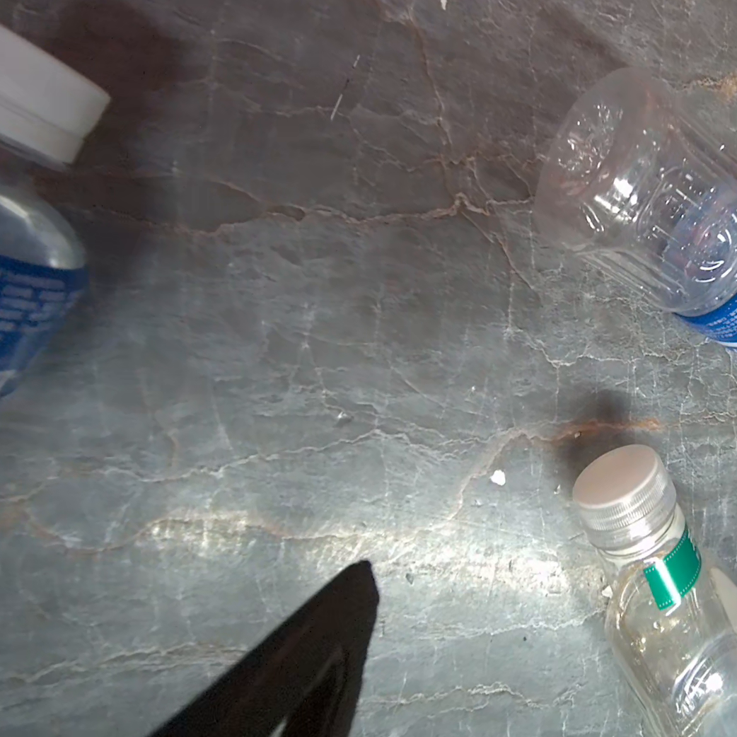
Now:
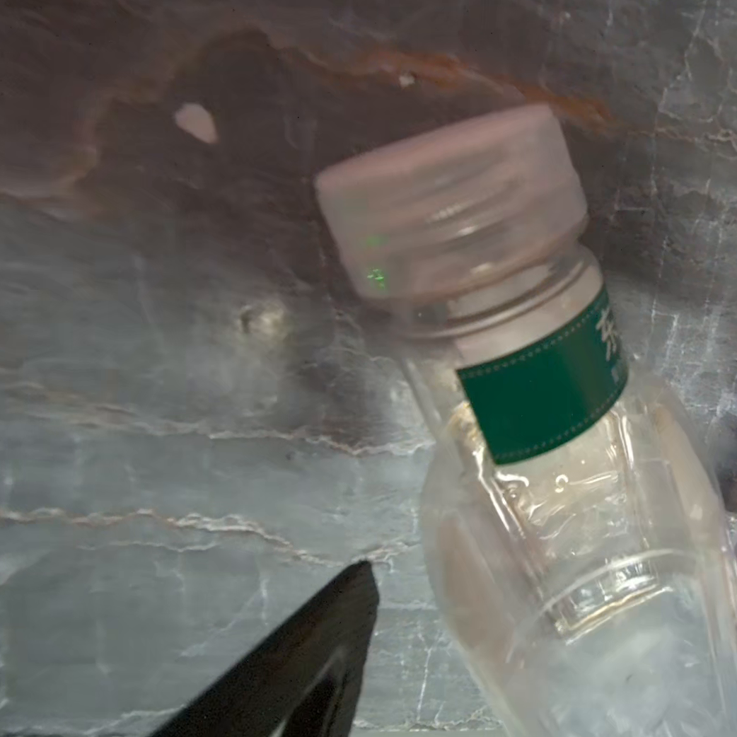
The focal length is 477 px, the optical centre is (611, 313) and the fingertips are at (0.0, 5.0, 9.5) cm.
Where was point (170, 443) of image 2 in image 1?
[473, 641]
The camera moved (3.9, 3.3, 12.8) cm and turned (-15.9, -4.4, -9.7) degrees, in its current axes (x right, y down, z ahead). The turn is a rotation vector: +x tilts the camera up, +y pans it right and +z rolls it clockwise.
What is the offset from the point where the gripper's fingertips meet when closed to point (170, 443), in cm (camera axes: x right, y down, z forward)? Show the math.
Same point in image 1: (473, 641)
Lens distortion: small
Corrected for the turn = (473, 641) rotated by (15.9, 4.4, 9.7) degrees = (491, 450)
Disparity in x = 491 - 170 = 321 px
Pixels from centre = 491 - 611 = -120 px
Depth = (focal length * move right - pixels from centre * move ahead) / disparity = (477 * 3.9 - (-120) * 12.8) / 321 = (1860.3 - (-1536)) / 321 = 3396.3 / 321 = 10.6 cm
Right of the camera ≈ -9.8 cm
Down from the camera ≈ 2.7 cm
From the fingertips = (right, down, depth) - fingertips = (-9.8, 2.7, 10.6) - (0.0, 5.0, 9.5) = (-9.8, -2.3, 1.1) cm
Between the fingers? no
